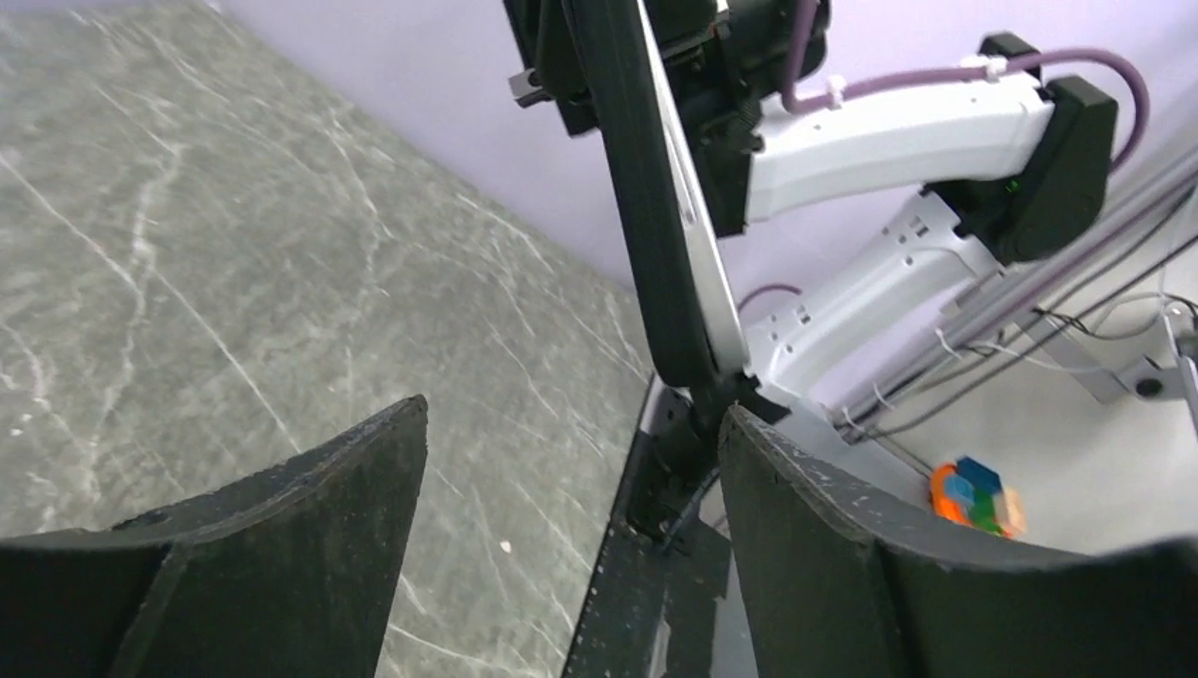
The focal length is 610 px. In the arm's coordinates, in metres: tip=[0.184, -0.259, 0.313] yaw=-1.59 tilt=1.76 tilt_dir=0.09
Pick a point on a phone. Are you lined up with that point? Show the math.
Phone: at (666, 239)
Going straight down, the gripper lands at: (572, 414)
Offset right in the image: about -0.006 m (as if seen from straight overhead; perspective puts the point's pixel right of the landing spot)
Offset up in the image: about 0.002 m
Image right, in the arm's axes = (cos(yaw), sin(yaw)) = (cos(-1.59), sin(-1.59)) = (-0.019, -1.000)
Image up, in the arm's axes = (-sin(yaw), cos(yaw)) = (1.000, -0.019)
Move = offset right * image right + offset up * image up = -0.006 * (-0.019, -1.000) + 0.002 * (1.000, -0.019) = (0.002, 0.006) m
Target = tip + move = (0.184, -0.259) + (0.002, 0.006) = (0.186, -0.253) m
Distance to move = sqrt(0.002^2 + 0.006^2) = 0.006 m
Lined up (within 0.02 m)? 0.006 < 0.02, so yes
